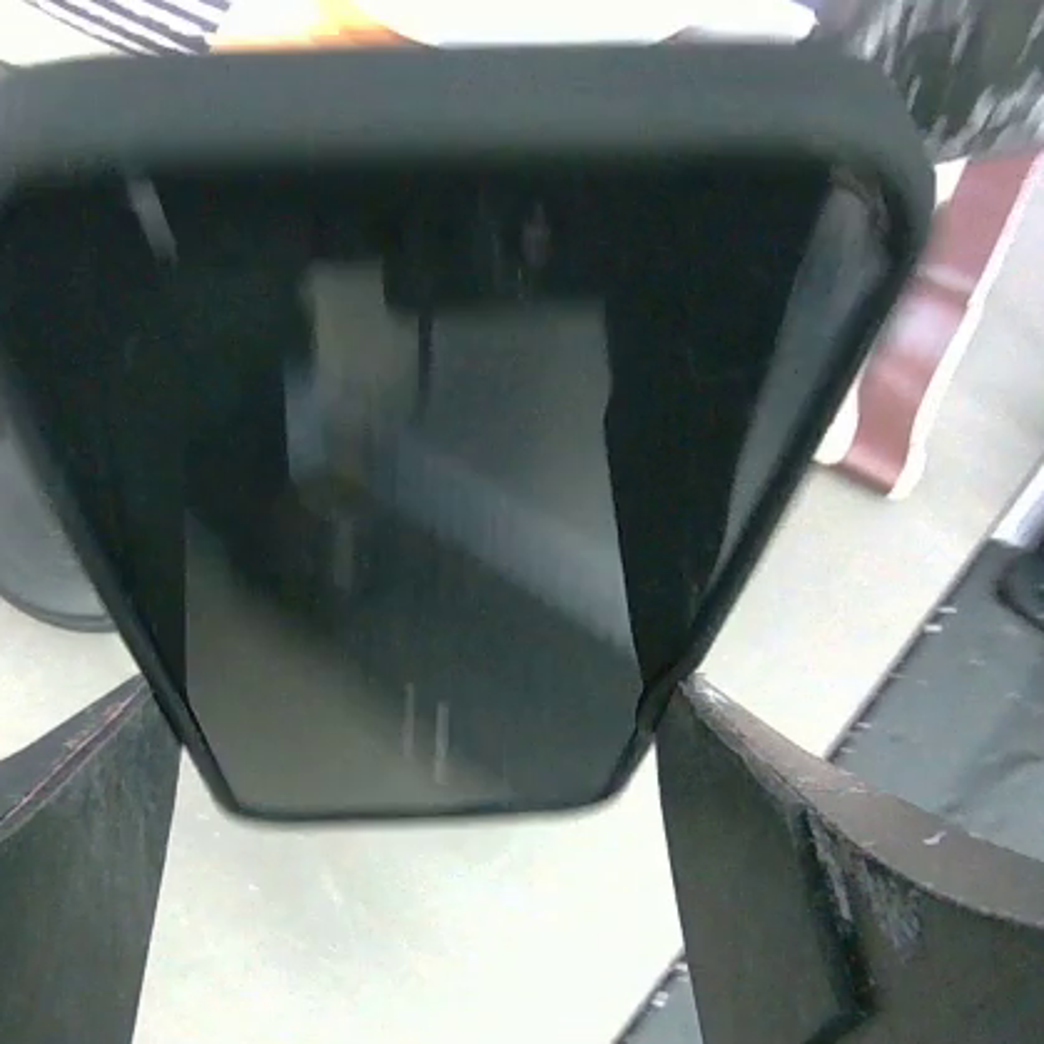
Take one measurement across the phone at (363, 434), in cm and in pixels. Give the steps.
True size ~ 6.7 cm
Opposite edges: (20, 442), (825, 424)
Size in the image = sqrt((825 - 20)**2 + (442 - 424)**2) = 805 px
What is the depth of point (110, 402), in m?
0.07
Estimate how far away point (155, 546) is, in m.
0.09
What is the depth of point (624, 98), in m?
0.06
